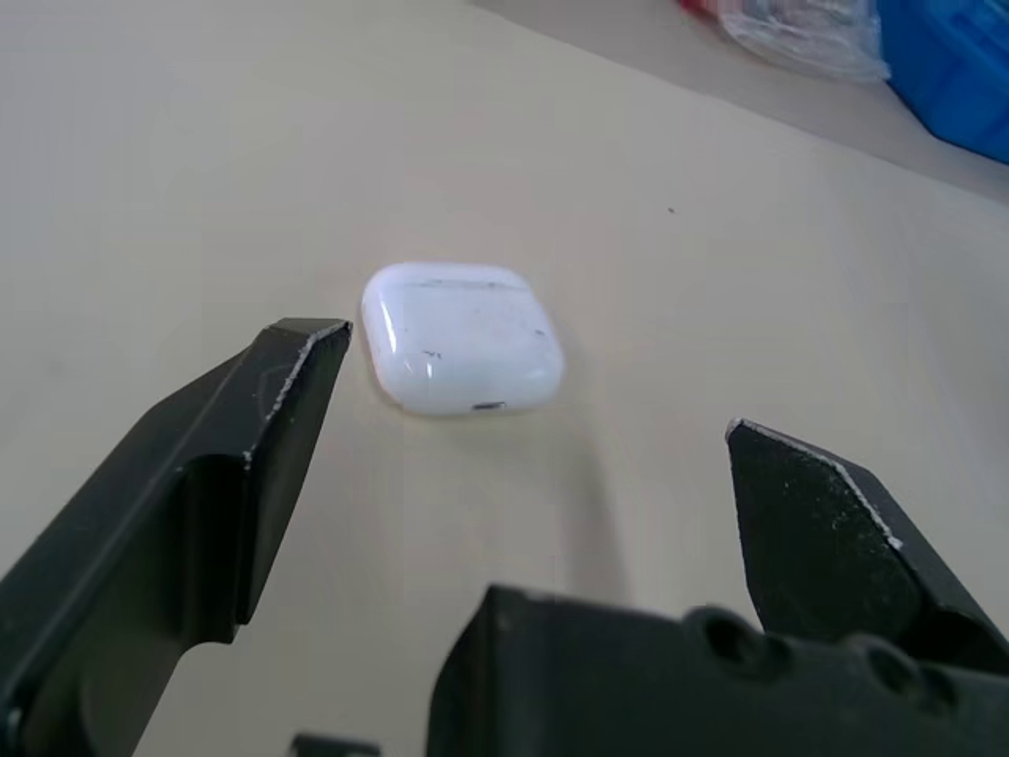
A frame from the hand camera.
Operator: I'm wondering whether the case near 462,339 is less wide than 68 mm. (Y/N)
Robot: Y
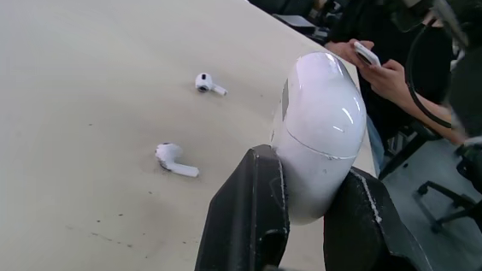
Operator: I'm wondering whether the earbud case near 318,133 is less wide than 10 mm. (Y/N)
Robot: N
